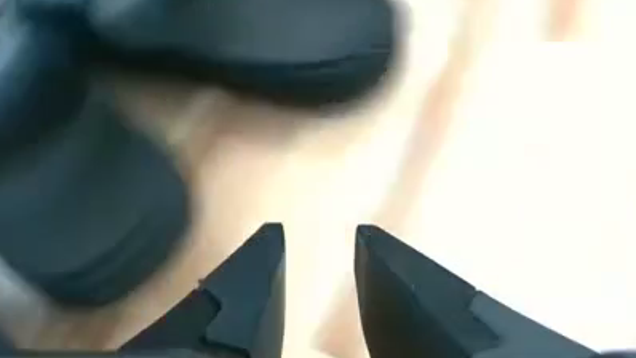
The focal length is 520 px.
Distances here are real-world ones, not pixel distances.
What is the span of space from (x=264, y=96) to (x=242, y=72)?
0.057 feet

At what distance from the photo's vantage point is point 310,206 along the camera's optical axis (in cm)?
21.1

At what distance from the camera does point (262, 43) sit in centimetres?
24.6

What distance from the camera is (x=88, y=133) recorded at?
8.75 inches

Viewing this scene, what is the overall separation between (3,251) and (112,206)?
4.1 cm

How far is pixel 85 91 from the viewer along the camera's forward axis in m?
0.24

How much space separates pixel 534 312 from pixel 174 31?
0.21 metres

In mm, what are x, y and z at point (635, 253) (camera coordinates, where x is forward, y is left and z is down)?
(187, -108, 25)

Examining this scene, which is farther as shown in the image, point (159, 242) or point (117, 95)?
point (117, 95)

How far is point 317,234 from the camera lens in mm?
203

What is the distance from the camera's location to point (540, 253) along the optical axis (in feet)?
0.62

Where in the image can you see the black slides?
[235, 15]

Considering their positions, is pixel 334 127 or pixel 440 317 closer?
pixel 440 317

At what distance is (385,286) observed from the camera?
0.274 ft

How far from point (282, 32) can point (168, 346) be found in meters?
0.21

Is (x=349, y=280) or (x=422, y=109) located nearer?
(x=349, y=280)

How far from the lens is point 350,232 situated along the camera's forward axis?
7.96 inches

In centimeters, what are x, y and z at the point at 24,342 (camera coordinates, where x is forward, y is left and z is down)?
(18.4, 10.8, 6.1)
